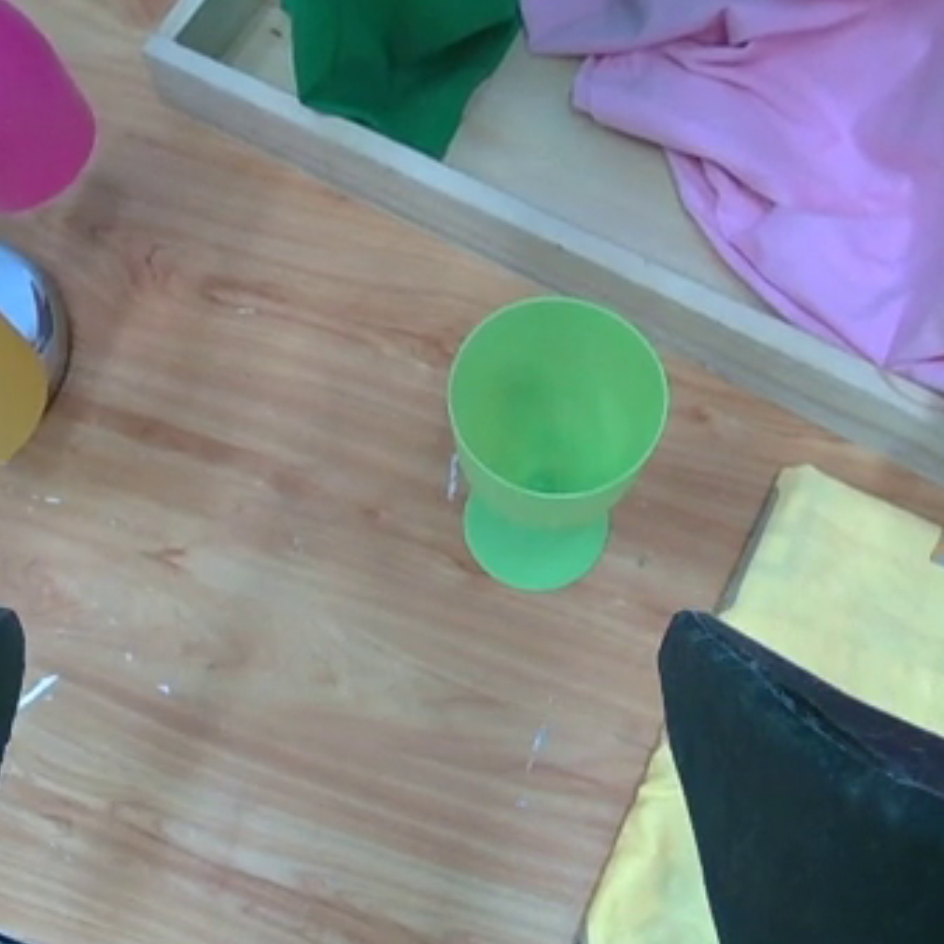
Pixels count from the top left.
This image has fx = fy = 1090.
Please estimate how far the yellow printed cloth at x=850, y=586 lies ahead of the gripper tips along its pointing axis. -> 22.8 centimeters
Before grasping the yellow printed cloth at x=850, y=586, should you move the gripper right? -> yes
